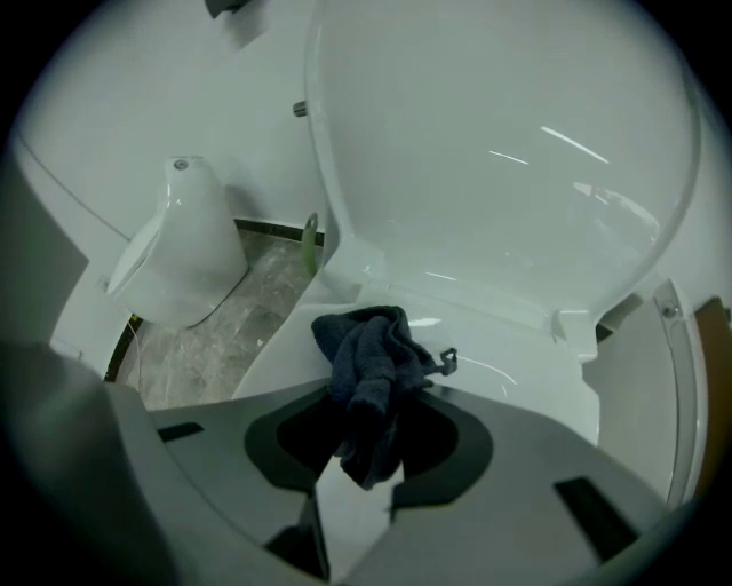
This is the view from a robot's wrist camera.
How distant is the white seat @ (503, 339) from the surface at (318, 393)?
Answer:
roughly 15 centimetres
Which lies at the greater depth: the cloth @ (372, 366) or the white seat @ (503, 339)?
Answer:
the white seat
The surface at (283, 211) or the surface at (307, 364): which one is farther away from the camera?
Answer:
the surface at (283, 211)
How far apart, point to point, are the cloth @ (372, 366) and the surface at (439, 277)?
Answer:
roughly 13 centimetres
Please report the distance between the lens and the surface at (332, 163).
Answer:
roughly 13 centimetres
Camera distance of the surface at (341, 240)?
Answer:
roughly 18 centimetres
